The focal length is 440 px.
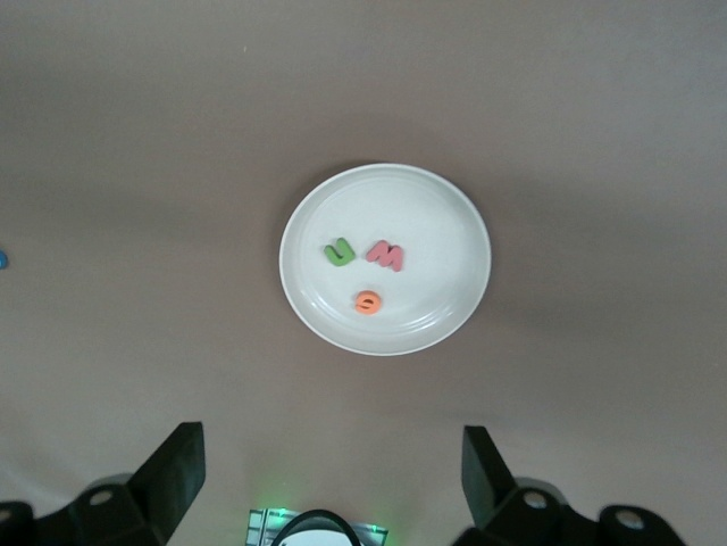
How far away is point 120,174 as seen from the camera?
408 millimetres

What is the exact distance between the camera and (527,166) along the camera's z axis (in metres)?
0.397

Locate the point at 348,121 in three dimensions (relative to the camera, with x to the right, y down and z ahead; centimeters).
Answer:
(-1.6, -13.4, 38.3)

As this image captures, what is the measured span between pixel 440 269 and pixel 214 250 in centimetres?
22.7

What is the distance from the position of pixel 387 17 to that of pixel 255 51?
11.2cm

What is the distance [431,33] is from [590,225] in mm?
230

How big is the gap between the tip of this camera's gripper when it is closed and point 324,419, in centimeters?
39.1

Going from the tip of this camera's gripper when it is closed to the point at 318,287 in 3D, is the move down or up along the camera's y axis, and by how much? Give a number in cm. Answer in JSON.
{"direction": "up", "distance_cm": 4.7}

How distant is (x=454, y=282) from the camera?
440 millimetres

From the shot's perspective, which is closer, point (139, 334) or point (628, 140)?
point (628, 140)

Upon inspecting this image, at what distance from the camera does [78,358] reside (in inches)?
19.87

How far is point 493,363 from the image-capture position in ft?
1.615

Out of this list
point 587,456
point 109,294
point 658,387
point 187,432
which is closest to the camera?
point 187,432

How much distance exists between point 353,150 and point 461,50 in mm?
121

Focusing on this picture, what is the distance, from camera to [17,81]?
1.230ft

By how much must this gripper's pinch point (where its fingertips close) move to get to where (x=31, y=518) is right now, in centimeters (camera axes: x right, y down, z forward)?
(-7.6, 0.3, -5.1)

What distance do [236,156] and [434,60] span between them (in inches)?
7.52

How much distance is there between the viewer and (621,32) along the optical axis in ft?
1.145

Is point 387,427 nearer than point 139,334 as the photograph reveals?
No

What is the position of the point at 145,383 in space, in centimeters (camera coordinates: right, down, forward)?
(-26.2, 13.0, 51.9)

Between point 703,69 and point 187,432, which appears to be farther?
point 703,69

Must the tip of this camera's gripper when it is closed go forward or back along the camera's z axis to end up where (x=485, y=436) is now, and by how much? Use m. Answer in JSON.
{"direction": "back", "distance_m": 0.027}

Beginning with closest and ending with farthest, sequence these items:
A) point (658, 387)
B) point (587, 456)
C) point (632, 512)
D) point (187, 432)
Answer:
point (632, 512) < point (187, 432) < point (658, 387) < point (587, 456)

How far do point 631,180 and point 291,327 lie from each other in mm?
363

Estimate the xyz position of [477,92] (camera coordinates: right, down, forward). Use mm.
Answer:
(94, -154, 371)

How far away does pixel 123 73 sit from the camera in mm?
370

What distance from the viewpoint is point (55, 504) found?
0.617 metres
